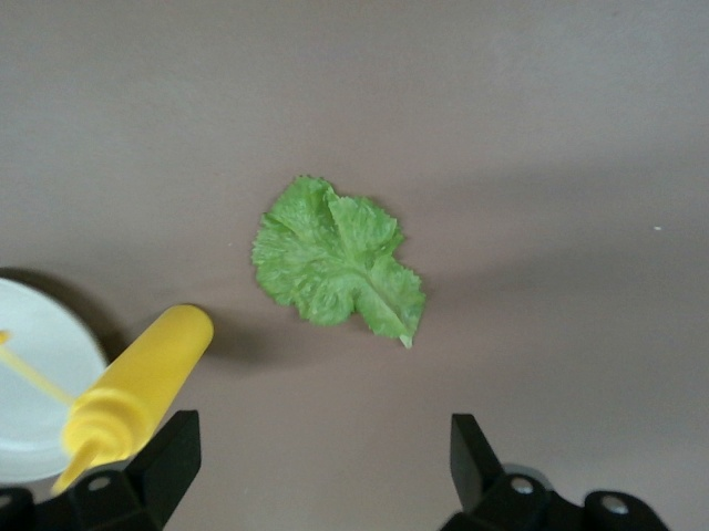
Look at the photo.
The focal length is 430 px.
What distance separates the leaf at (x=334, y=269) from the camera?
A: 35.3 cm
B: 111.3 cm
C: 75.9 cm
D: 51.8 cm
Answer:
A
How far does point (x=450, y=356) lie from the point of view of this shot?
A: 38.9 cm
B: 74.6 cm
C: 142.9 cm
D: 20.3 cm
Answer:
A
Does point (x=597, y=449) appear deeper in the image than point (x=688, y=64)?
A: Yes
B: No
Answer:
A
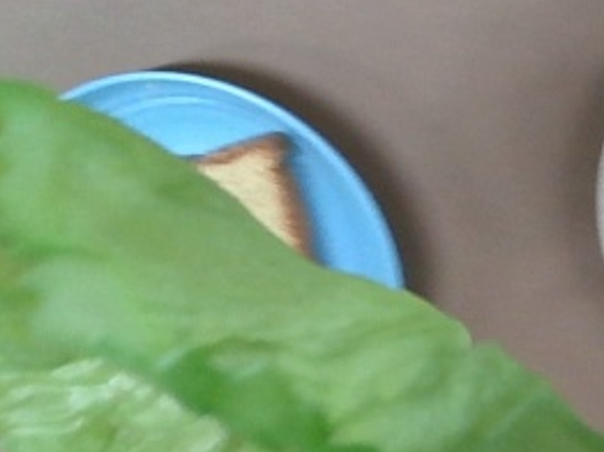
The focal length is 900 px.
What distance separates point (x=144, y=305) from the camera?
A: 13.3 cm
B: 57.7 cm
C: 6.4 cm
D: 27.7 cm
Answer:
A
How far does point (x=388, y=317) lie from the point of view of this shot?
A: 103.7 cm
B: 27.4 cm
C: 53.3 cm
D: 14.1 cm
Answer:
D
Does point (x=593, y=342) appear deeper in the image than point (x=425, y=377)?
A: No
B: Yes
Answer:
B
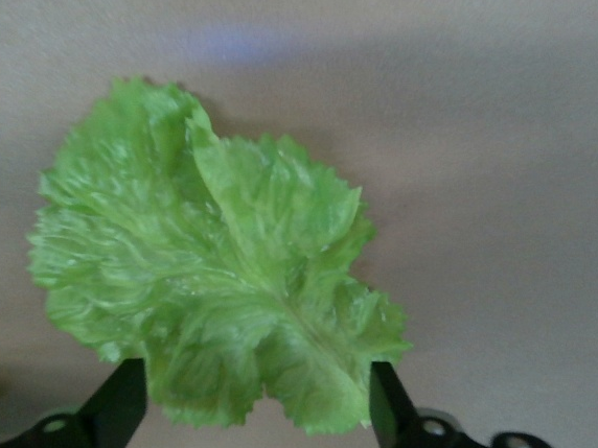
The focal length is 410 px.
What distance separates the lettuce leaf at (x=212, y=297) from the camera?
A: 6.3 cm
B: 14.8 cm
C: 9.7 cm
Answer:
B
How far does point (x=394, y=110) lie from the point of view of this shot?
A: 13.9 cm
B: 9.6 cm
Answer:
A
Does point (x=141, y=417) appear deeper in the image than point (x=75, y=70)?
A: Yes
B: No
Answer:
A
